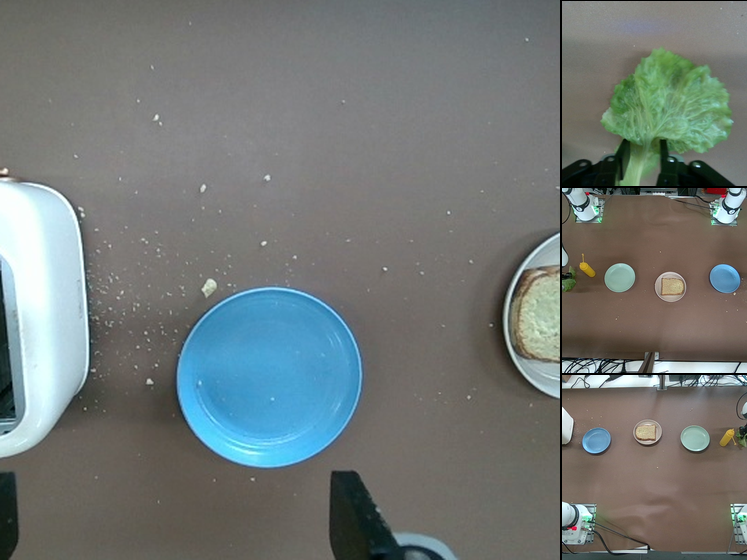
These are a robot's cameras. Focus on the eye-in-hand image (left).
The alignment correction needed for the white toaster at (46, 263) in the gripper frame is 11.8 cm left and 5.4 cm up.
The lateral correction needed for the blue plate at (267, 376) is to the right.
